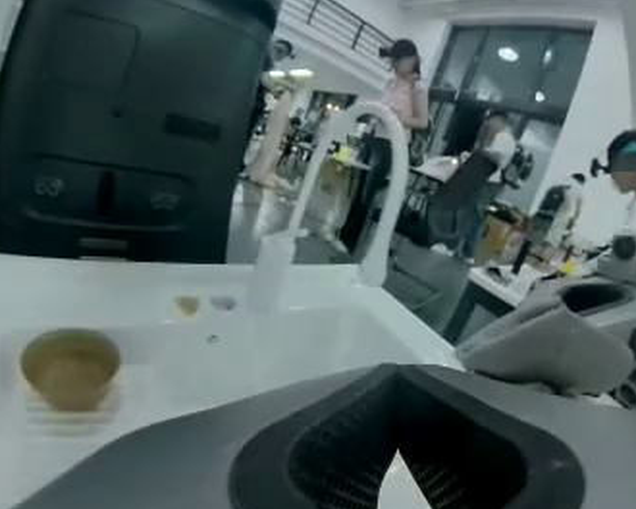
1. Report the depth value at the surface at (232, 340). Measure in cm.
It's roughly 46.8 centimeters from the lens.
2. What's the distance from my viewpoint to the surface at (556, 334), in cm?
Depth: 10.1 centimeters.
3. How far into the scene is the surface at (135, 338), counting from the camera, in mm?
Its depth is about 379 millimeters.
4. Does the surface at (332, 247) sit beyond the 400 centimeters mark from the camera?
No.
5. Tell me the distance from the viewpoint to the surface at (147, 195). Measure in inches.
Looks like 22.5 inches.
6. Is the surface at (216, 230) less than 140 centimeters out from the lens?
Yes.
